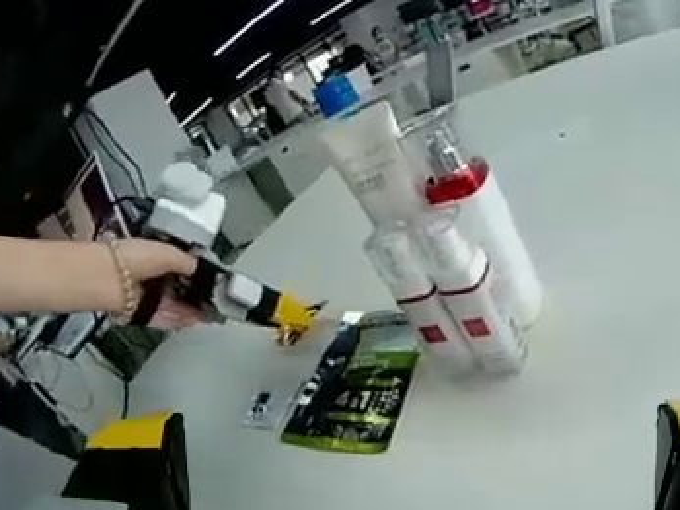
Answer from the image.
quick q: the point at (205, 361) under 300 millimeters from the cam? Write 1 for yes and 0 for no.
0
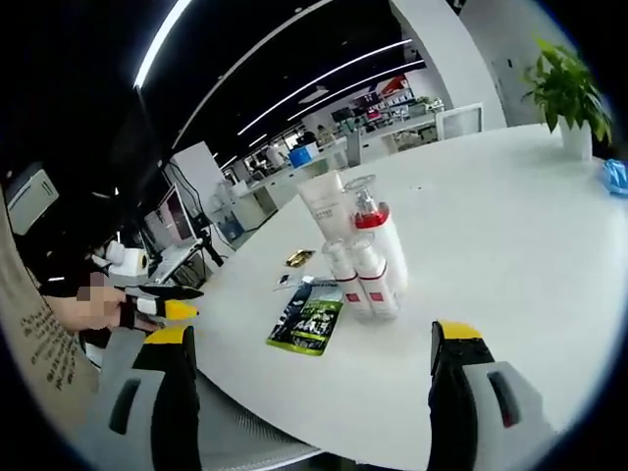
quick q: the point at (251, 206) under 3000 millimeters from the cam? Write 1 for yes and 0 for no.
0
